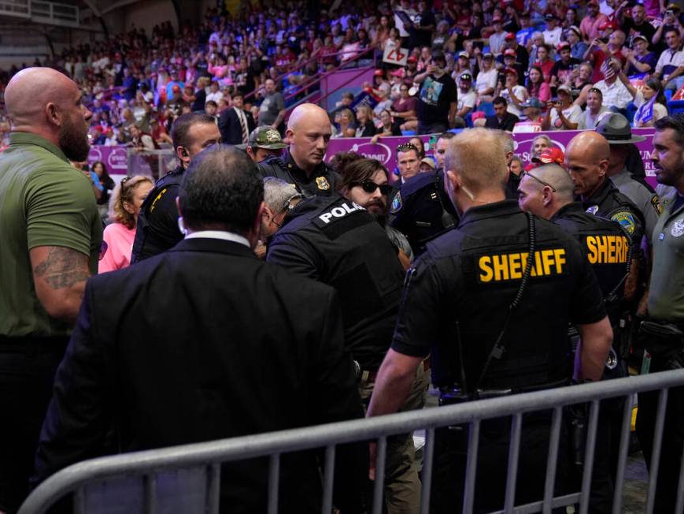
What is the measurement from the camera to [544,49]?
12.0 meters

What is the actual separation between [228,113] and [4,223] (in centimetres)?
951

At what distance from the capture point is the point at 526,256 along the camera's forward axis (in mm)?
2409

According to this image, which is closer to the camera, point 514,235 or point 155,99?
point 514,235

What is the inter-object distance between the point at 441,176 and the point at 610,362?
184 cm

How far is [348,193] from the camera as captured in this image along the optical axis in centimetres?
361

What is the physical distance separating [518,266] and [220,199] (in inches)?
43.2

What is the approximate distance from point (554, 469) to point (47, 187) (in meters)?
1.90

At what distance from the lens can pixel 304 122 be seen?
4.53m

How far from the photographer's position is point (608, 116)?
14.8ft

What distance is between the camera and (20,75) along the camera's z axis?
261 centimetres

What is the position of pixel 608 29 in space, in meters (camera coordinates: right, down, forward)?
(4.44, -3.78, 11.63)

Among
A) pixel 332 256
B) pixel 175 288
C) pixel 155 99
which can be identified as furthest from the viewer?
pixel 155 99

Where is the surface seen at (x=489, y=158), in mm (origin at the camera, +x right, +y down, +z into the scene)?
(521, -345, 2466)

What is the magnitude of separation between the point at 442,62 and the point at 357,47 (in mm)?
4555

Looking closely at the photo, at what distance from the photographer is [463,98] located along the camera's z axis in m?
12.1

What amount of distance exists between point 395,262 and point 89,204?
128 cm

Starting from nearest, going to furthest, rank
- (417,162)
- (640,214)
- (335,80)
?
(640,214) → (417,162) → (335,80)

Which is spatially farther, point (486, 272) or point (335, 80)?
point (335, 80)

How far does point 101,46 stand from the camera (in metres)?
30.6

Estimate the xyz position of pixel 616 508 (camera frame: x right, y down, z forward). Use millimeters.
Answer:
(896, 818, 2282)

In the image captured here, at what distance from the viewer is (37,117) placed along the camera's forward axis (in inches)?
103

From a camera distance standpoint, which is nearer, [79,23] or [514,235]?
[514,235]
